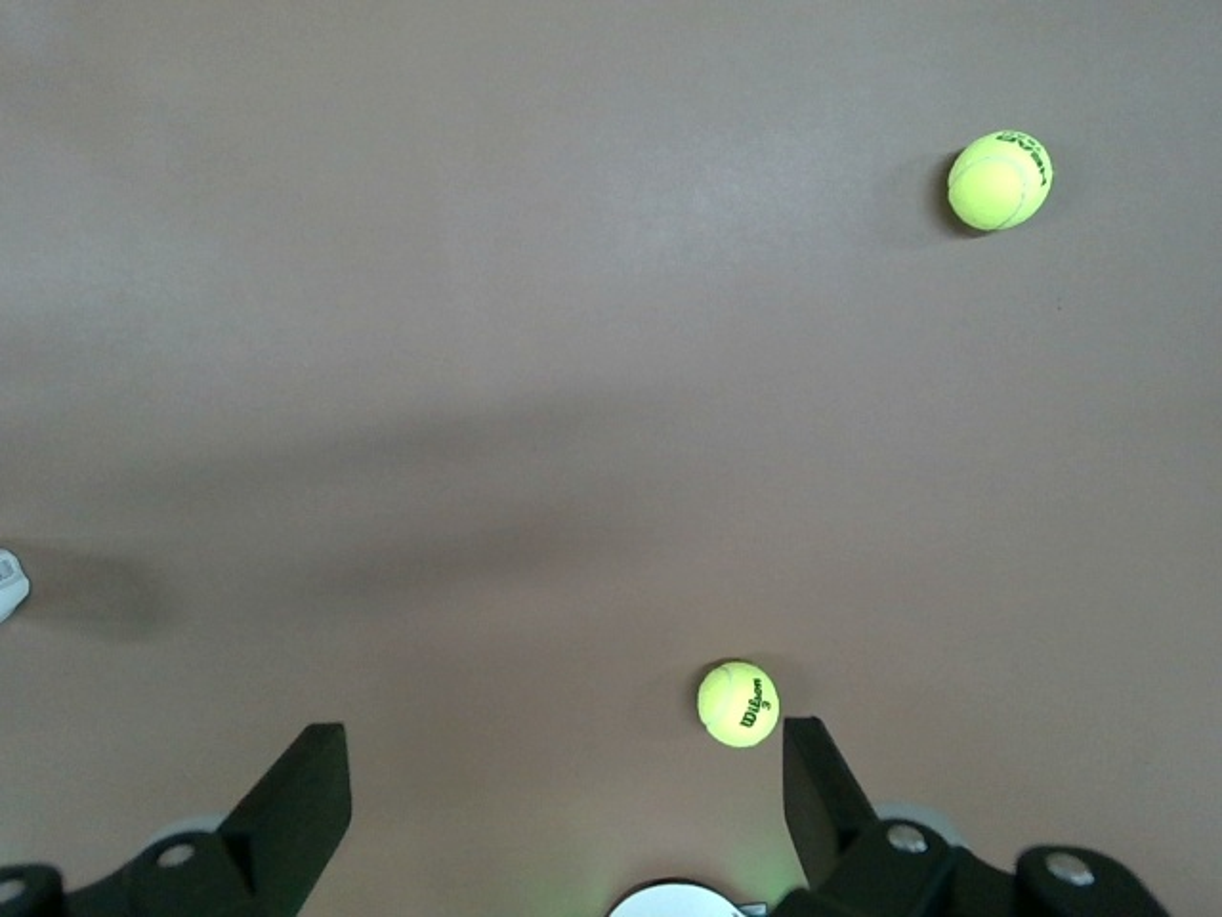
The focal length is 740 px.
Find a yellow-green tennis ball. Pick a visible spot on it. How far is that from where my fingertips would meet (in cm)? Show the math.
Where the fingertips would meet: pixel (566, 730), depth ~ 16.4 cm
Yellow-green tennis ball: pixel (999, 182), depth ~ 51.0 cm
Forward = object depth - fingertip depth = 51.0 - 16.4 = 34.6 cm
Right of the fingertips ~ 27.8 cm
Down from the fingertips ~ -25.4 cm
Total distance = sqrt(forward**2 + right**2 + down**2) = sqrt(34.6**2 + 27.8**2 + (-25.4)**2) = 51.1 cm
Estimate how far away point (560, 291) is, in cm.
58.7
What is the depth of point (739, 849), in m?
0.705
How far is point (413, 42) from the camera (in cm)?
54.6
